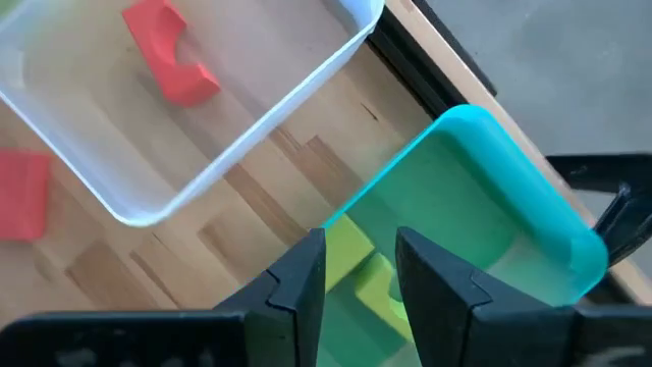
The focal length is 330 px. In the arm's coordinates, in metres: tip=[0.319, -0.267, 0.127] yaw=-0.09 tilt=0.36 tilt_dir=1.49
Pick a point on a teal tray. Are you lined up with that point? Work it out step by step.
Teal tray: at (460, 189)
Where the gripper would land: (348, 214)
Error right in the picture ≈ 0.085 m
Error up in the picture ≈ 0.017 m
Picture right, in the arm's axes = (cos(yaw), sin(yaw)) = (cos(-0.09), sin(-0.09)) = (0.996, -0.090)
Picture up, in the arm's axes = (-sin(yaw), cos(yaw)) = (0.090, 0.996)
Move = error right * picture right + error up * picture up = 0.085 * (0.996, -0.090) + 0.017 * (0.090, 0.996) = (0.086, 0.009) m
Goal = tip + move = (0.319, -0.267) + (0.086, 0.009) = (0.405, -0.258) m
Distance to move = sqrt(0.086^2 + 0.009^2) = 0.086 m
Lined up (within 0.02 m)? 0.086 >= 0.02, so no
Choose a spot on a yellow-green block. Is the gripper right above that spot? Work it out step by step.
Yellow-green block: at (349, 246)
Where the gripper would land: (348, 214)
Error right in the picture ≈ 0.001 m
Error up in the picture ≈ -0.021 m
Picture right, in the arm's axes = (cos(yaw), sin(yaw)) = (cos(-0.09), sin(-0.09)) = (0.996, -0.090)
Picture up, in the arm's axes = (-sin(yaw), cos(yaw)) = (0.090, 0.996)
Move = error right * picture right + error up * picture up = 0.001 * (0.996, -0.090) + (-0.021) * (0.090, 0.996) = (-0.001, -0.021) m
Goal = tip + move = (0.319, -0.267) + (-0.001, -0.021) = (0.318, -0.288) m
Distance to move = sqrt((-0.001)^2 + (-0.021)^2) = 0.021 m
Lined up (within 0.02 m)? 0.021 >= 0.02, so no
